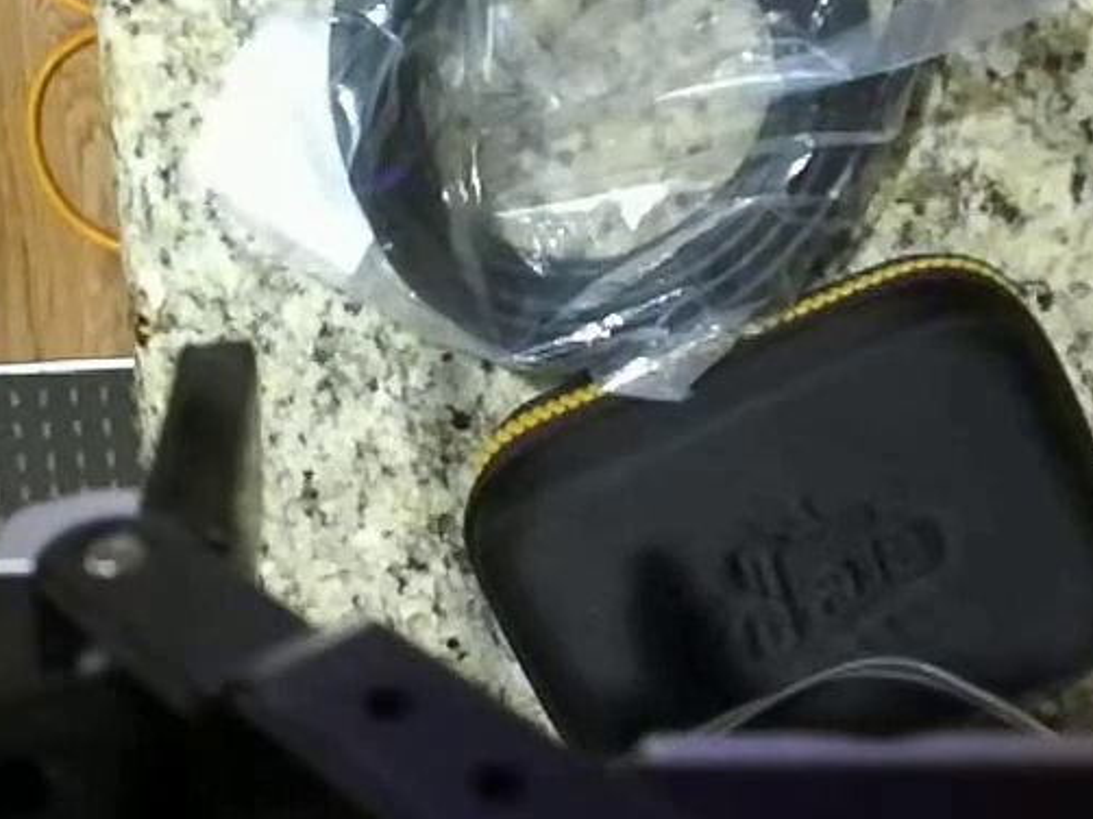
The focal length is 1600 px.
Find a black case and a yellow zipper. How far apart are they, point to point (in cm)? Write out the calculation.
Black case: at (804, 519), depth ≈ 34.3 cm
Yellow zipper: at (843, 290), depth ≈ 36.5 cm
Gap across the image ≈ 5.1 cm
Depth gap = 36.5 - 34.3 = 2.2 cm
Total distance = √(gap across the image² + depth gap²) = √(5.1² + 2.2²) = 5.6 cm
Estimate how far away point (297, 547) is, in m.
0.416
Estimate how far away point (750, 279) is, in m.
0.366
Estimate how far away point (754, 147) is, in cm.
37.2
